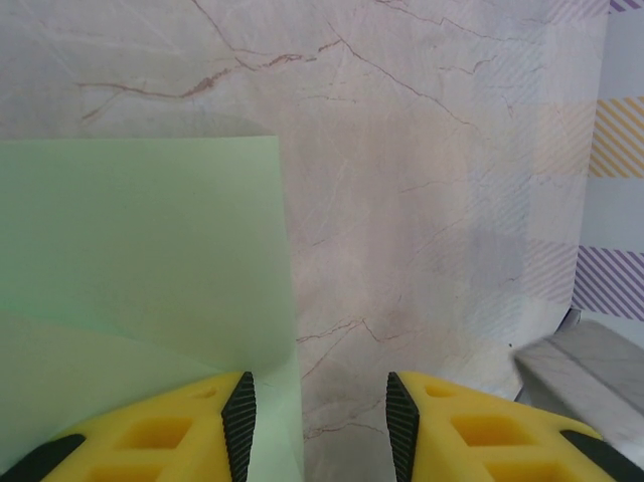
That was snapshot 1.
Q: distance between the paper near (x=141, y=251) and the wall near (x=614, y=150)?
Roughly 53.1 cm

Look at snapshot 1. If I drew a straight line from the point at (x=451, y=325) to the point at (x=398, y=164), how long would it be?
Roughly 9.6 cm

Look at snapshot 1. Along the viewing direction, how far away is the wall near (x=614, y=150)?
Roughly 44.1 cm

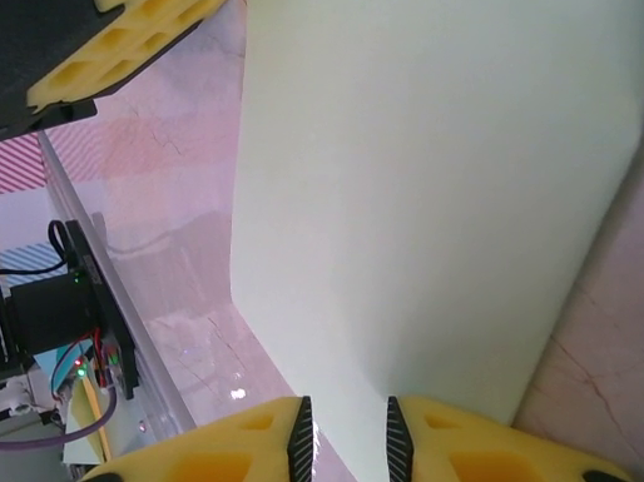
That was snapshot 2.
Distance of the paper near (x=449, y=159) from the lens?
Roughly 7.6 cm

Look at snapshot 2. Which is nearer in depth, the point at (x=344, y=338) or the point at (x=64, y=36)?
The point at (x=64, y=36)

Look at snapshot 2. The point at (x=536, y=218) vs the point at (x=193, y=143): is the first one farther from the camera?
No

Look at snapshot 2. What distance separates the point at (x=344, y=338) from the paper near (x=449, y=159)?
Roughly 5.5 cm

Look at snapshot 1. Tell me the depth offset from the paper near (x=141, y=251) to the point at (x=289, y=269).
Roughly 3.0 cm

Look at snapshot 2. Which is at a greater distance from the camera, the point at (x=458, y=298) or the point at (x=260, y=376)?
The point at (x=260, y=376)

